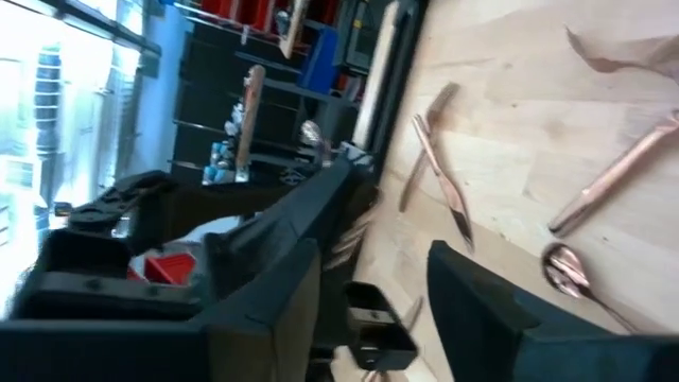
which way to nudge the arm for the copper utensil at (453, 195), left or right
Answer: Right.
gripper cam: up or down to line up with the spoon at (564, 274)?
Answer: Down.
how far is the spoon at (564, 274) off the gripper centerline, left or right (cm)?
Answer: Right by 17.4 centimetres.
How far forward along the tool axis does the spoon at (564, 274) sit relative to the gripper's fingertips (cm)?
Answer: 14.4 centimetres.
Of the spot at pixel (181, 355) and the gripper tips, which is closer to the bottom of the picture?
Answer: The spot at pixel (181, 355).
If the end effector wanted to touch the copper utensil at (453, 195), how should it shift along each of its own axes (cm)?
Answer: Right by 13.1 centimetres, down by 10.0 centimetres and forward by 30.9 centimetres.
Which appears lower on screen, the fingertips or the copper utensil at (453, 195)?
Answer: The fingertips.
